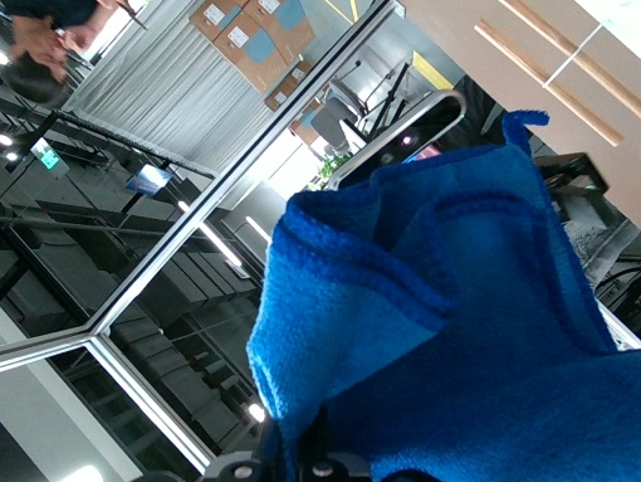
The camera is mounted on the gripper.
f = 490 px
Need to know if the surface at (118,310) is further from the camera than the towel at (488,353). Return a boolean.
true
